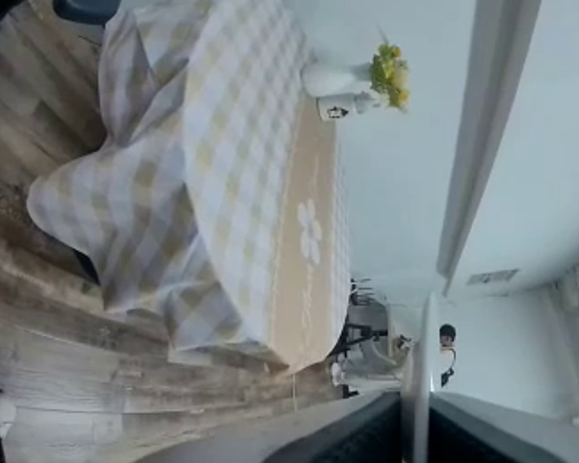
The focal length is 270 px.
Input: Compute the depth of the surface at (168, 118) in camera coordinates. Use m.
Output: 0.36
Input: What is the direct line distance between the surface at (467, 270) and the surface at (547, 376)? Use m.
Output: 1.85
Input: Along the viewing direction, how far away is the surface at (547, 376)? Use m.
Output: 1.88
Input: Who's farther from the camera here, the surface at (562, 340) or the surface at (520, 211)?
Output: surface at (562, 340)
